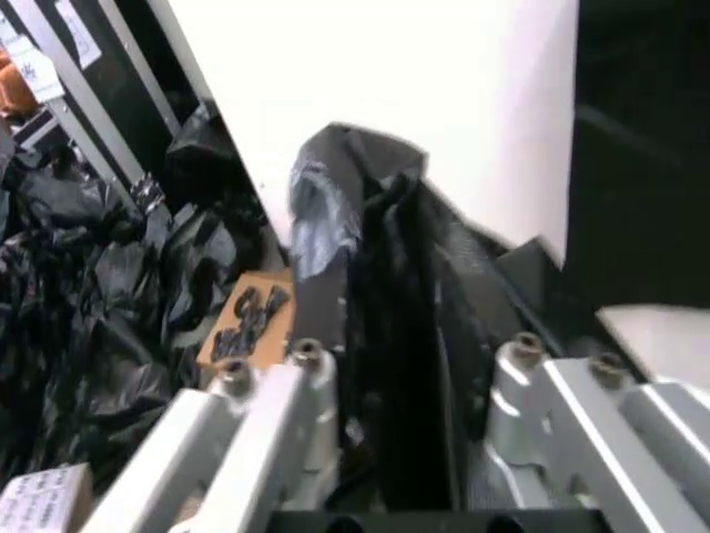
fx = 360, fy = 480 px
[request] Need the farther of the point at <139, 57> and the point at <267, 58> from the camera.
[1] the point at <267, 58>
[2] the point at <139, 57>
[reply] [2] the point at <139, 57>
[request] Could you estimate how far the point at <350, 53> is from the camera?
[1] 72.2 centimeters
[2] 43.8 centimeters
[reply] [2] 43.8 centimeters
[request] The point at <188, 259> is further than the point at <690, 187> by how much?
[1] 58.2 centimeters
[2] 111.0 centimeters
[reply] [1] 58.2 centimeters
